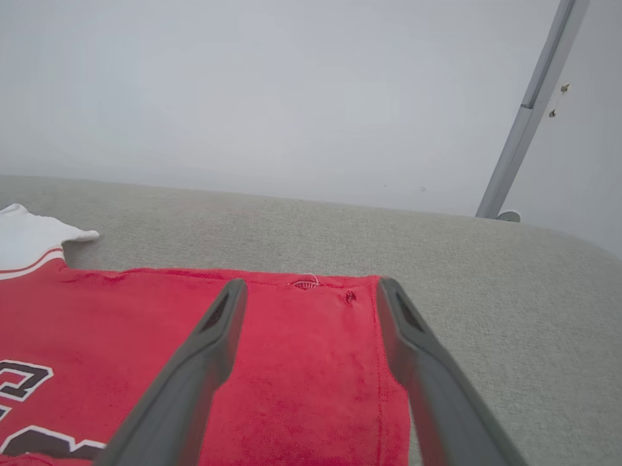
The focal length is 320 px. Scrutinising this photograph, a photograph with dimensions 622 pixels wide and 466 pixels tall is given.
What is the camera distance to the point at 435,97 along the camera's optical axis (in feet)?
1.556

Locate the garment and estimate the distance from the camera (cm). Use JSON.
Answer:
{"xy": [50, 336], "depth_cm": 22.5}

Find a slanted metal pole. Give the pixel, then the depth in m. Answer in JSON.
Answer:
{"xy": [527, 110], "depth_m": 0.479}

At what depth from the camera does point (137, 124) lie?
0.534 meters

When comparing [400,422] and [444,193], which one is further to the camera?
[444,193]

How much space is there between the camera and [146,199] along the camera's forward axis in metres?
0.396

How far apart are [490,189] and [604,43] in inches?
9.75

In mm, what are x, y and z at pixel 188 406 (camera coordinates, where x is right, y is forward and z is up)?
(-27, 69, -38)

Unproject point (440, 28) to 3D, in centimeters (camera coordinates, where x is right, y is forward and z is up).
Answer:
(17.1, 42.0, 27.1)

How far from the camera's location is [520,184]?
571 millimetres

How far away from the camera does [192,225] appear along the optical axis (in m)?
0.345

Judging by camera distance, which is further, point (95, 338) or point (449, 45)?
point (449, 45)

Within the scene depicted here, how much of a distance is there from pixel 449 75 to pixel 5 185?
65.3 centimetres

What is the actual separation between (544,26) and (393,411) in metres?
0.505

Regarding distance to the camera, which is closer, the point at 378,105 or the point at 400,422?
the point at 400,422

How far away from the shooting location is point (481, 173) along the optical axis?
1.772ft

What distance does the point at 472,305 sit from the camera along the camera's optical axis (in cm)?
27.5

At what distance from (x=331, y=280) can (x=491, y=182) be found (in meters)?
0.418

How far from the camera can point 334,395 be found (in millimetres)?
204
